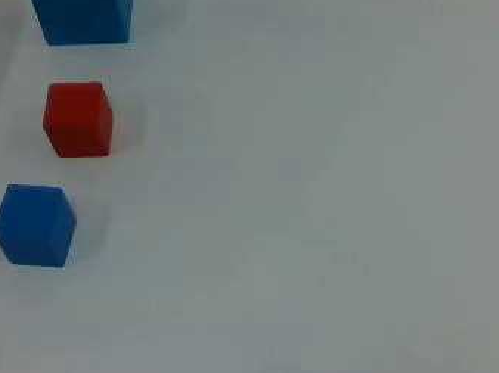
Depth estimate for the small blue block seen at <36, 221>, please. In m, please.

0.444

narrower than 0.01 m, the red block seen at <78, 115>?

Nope

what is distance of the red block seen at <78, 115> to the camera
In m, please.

0.479

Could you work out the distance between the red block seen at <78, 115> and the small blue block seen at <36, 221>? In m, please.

0.070

